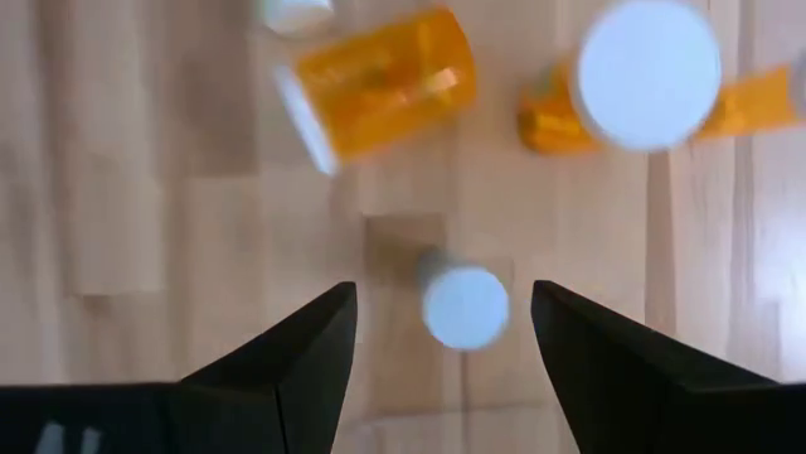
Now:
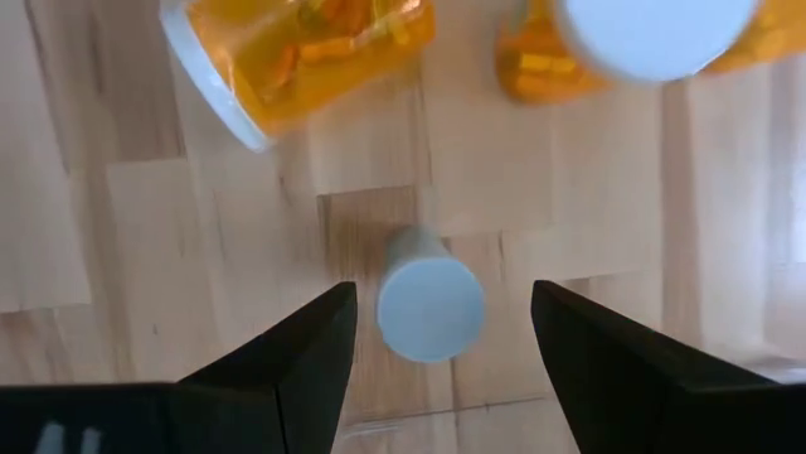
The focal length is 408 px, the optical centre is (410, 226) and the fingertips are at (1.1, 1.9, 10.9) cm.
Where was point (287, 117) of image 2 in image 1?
[353, 150]
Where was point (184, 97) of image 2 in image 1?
[263, 131]
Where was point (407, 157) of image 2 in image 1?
[439, 190]
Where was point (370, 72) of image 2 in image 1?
[417, 124]
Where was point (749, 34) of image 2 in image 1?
[716, 115]
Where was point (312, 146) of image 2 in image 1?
[361, 177]
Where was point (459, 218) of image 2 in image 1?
[478, 242]
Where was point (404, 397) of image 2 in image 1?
[421, 396]
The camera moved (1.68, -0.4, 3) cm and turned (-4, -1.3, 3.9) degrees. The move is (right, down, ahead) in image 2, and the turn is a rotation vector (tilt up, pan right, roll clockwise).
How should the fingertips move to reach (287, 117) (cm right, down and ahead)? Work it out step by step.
Match in image 1: (353, 150)
Lens distortion: small
Without the rotation = (353, 150) rotated by (4, 1.3, -3.9) degrees = (356, 124)
Disparity in x = 356 - 287 = 69 px
Pixels from centre = 356 - 410 = -54 px
Depth = (focal length * move right - pixels from centre * move ahead) / disparity = (408 * 1.68 - (-54) * 3) / 69 = (685.44 - (-162)) / 69 = 847.44 / 69 = 12.3 cm
Right of the camera = (x - centre x) * depth / focal length = (287 - 410) * 12.3 / 408 = -3.7 cm
Down from the camera = (y - centre y) * depth / focal length = (117 - 226) * 12.3 / 408 = -3.3 cm
From the fingertips = (right, down, depth) - fingertips = (-3.7, -3.3, 12.3) - (1.1, 1.9, 10.9) = (-4.8, -5.2, 1.4) cm
Between the fingers? no
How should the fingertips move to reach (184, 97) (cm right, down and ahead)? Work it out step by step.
Match in image 1: (263, 131)
Lens distortion: small
Without the rotation = (263, 131) rotated by (4, 1.3, -3.9) degrees = (264, 111)
Disparity in x = 264 - 184 = 80 px
Pixels from centre = 264 - 410 = -146 px
Depth = (focal length * move right - pixels from centre * move ahead) / disparity = (408 * 1.68 - (-146) * 3) / 80 = (685.44 - (-438)) / 80 = 1123.44 / 80 = 14.0 cm
Right of the camera: about -7.9 cm
Down from the camera: about -4.5 cm
From the fingertips = (right, down, depth) - fingertips = (-7.9, -4.5, 14.0) - (1.1, 1.9, 10.9) = (-9.0, -6.4, 3.1) cm
Between the fingers? no
